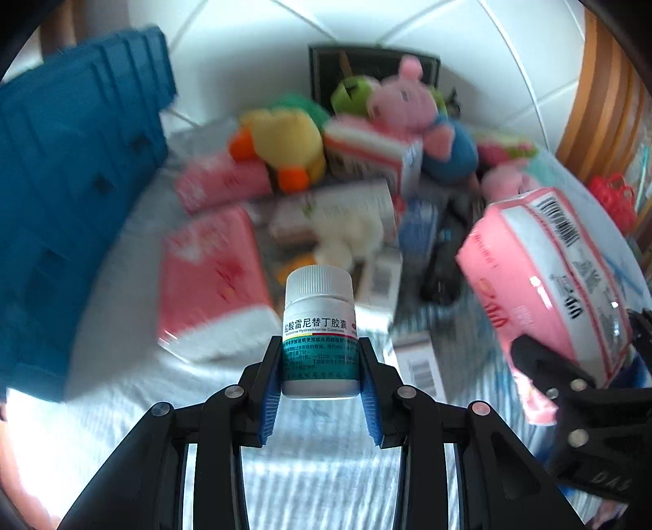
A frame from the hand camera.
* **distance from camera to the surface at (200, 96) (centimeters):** 49.3
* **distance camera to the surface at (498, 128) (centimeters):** 53.3
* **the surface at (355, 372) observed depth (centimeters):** 10.1
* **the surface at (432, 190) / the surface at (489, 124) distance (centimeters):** 54.7
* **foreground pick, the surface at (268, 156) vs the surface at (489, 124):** surface at (268, 156)
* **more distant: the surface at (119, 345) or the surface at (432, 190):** surface at (432, 190)
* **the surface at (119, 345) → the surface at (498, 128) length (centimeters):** 99.1
